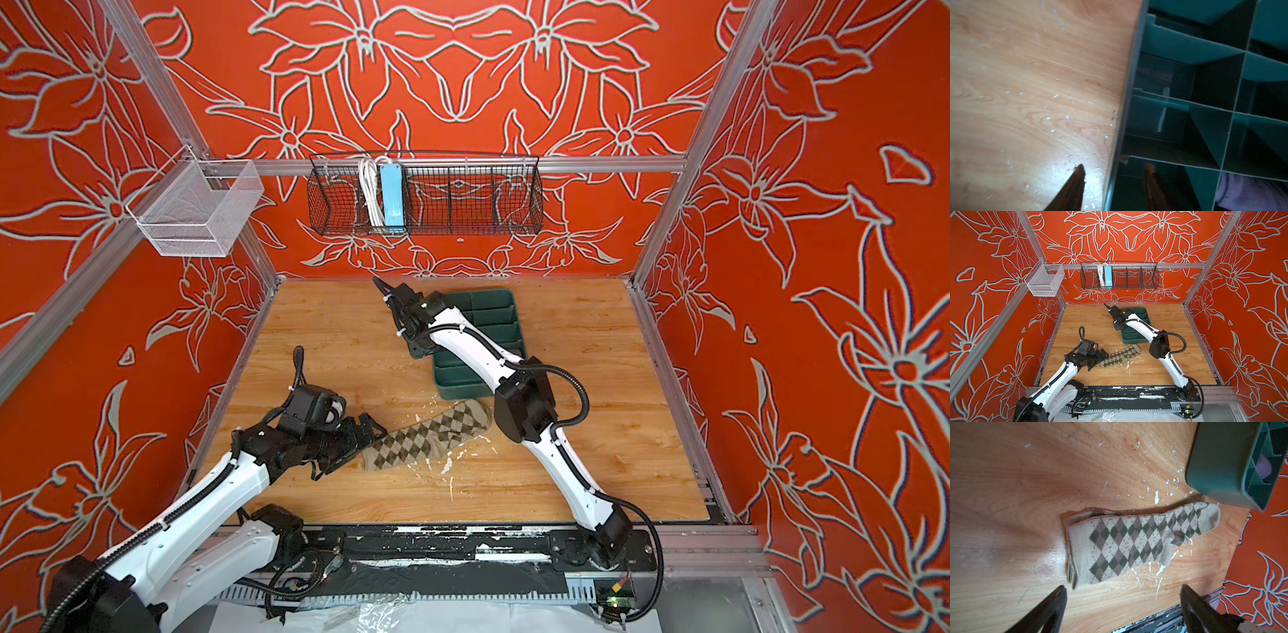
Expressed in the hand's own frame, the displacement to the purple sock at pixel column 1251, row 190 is 16.1 centimetres to the right, 6.1 centimetres down and 1.7 centimetres forward.
